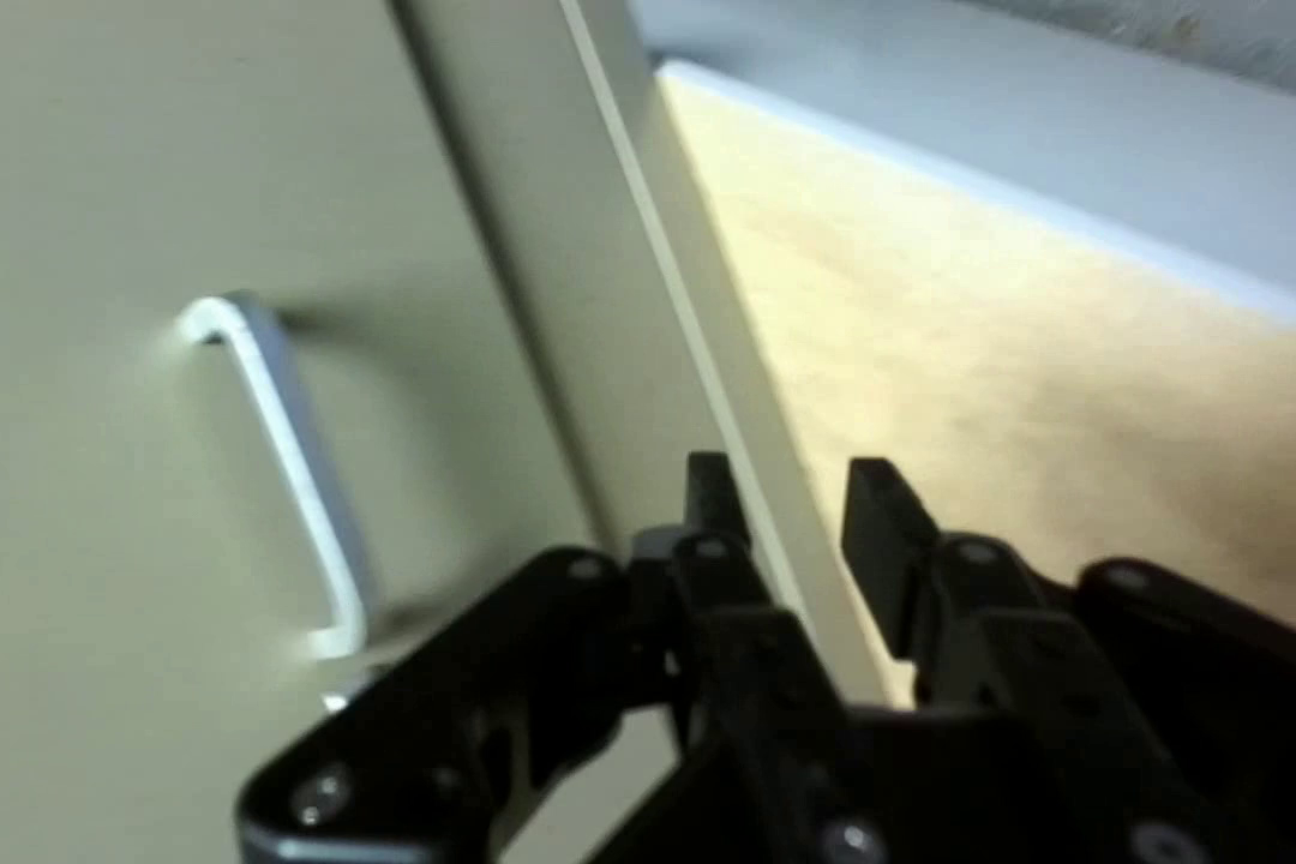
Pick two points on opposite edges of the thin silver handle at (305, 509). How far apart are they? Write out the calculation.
Actual size ≈ 9.0 cm
Edges: (218, 296), (362, 646)
Size in pixels = √((362 - 218)² + (646 - 296)²) = 378 px
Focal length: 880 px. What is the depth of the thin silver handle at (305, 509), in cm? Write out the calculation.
Distance = focal length · actual size / size in pixels = 880 · 9.0 / 378 = 21.0 cm
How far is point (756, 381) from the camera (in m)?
0.36
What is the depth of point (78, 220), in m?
0.21
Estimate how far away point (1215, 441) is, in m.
0.28
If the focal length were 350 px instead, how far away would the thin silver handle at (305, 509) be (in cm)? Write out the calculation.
Distance = focal length · actual size / size in pixels = 350 · 9.0 / 378 = 8.3 cm
